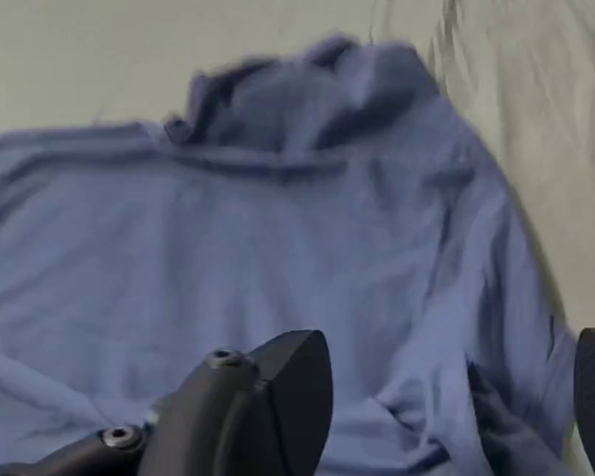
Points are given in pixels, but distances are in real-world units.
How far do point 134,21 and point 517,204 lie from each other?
0.516 meters

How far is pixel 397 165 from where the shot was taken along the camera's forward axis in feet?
0.838

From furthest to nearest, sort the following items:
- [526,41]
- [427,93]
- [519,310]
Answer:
[526,41] > [427,93] > [519,310]

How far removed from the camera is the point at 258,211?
267 millimetres

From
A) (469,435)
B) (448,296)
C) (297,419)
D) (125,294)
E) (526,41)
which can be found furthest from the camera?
(526,41)

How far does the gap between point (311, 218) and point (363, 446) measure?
13.2cm

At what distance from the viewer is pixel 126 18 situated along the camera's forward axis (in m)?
0.511

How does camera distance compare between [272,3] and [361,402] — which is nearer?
[361,402]

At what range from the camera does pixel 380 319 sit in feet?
0.698

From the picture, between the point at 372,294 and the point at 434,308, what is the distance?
0.109 feet

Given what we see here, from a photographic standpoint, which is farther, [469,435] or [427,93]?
[427,93]

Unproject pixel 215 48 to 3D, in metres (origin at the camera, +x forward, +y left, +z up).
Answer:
(0.404, 0.094, 0.185)

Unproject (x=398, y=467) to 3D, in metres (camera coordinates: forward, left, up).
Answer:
(0.171, -0.036, -0.104)

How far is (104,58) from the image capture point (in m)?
0.447

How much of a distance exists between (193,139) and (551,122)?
26.6 centimetres

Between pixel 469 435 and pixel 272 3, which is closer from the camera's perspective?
pixel 469 435

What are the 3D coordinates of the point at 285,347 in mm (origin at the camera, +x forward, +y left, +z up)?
(107, 4, -28)

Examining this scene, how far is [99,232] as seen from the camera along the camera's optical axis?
28.6 centimetres

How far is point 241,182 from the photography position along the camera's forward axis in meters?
0.282

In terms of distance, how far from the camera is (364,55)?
0.297 metres

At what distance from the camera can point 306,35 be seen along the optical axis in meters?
0.389

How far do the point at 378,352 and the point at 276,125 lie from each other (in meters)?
0.163

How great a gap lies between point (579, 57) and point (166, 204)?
372 millimetres
